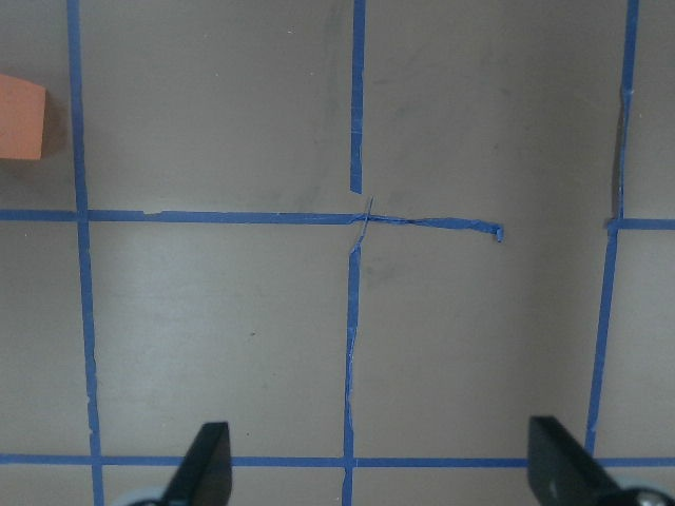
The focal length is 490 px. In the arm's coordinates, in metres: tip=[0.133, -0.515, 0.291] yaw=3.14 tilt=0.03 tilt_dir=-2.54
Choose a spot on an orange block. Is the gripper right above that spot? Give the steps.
Orange block: pixel (22, 97)
Where the gripper would land: (346, 291)
Offset right in the image ≈ -0.256 m
Offset up in the image ≈ 0.170 m
Image right, in the arm's axes = (cos(yaw), sin(yaw)) = (cos(3.14), sin(3.14)) = (-1.000, 0.002)
Image up, in the arm's axes = (-sin(yaw), cos(yaw)) = (-0.002, -1.000)
Move = offset right * image right + offset up * image up = -0.256 * (-1.000, 0.002) + 0.170 * (-0.002, -1.000) = (0.256, -0.171) m
New position = tip + move = (0.133, -0.515) + (0.256, -0.171) = (0.389, -0.686) m
Distance to move = sqrt(0.256^2 + (-0.171)^2) = 0.308 m
Lined up (within 0.02 m)? 0.308 >= 0.02, so no
